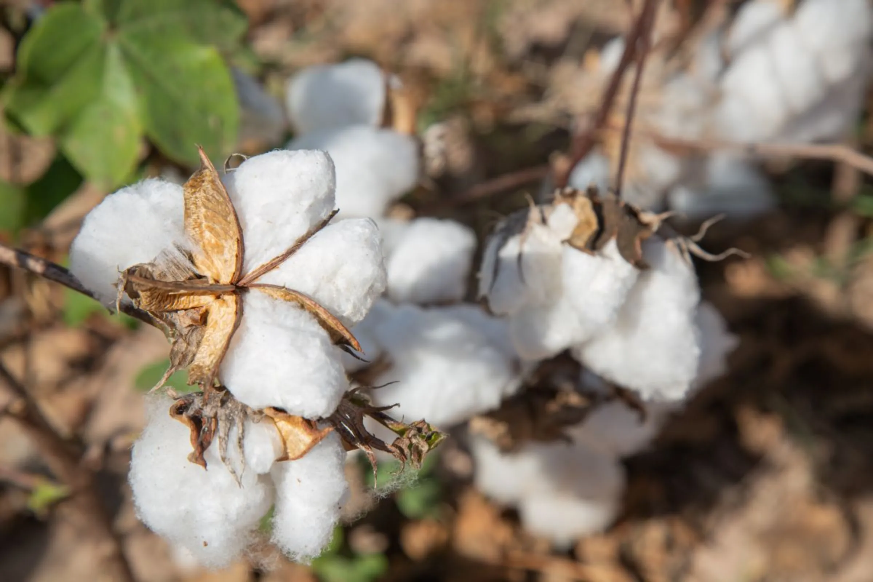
I'm curious how wide the tan dried calyx seen at column 212, row 283 is. Measure in cm.
about 5.6 centimeters

The glossy green leaf seen at column 107, row 127 or the tan dried calyx seen at column 212, row 283: which one is farther away from the camera?
the glossy green leaf

Now find how far the tan dried calyx seen at column 212, row 283 is from the glossy green leaf seen at column 107, row 127. Measure in cm.
about 17.4 centimeters

